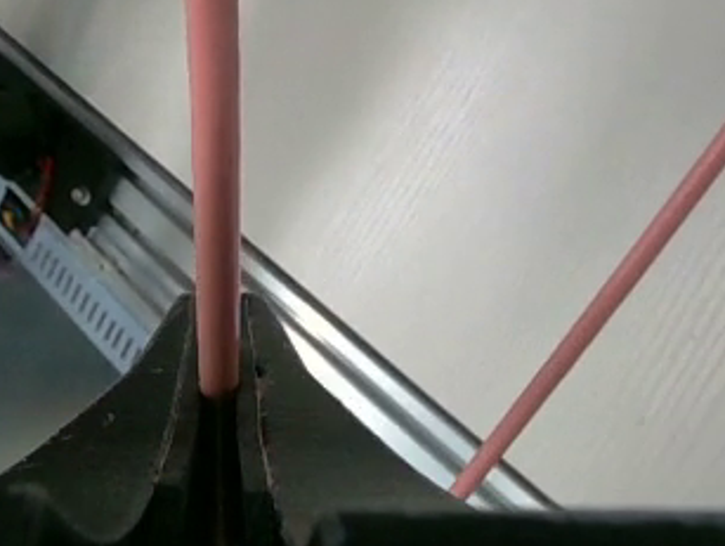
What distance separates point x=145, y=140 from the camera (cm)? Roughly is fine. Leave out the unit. 62
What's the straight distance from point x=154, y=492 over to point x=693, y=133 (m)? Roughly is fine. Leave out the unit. 0.40
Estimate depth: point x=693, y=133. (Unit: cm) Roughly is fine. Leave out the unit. 43
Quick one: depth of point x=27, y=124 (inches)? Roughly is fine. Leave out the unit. 25
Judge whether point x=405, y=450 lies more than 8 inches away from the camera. yes
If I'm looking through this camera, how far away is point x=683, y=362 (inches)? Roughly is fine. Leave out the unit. 17
